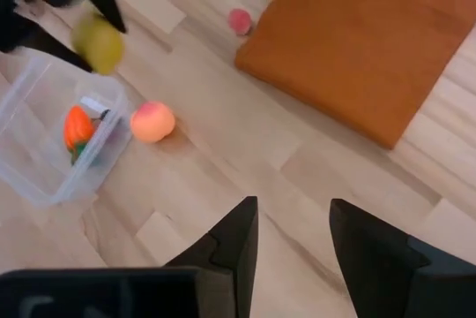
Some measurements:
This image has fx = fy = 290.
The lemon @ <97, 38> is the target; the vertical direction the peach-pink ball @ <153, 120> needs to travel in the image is up.
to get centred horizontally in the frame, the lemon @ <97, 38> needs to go right.
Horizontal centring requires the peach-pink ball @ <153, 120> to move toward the right.
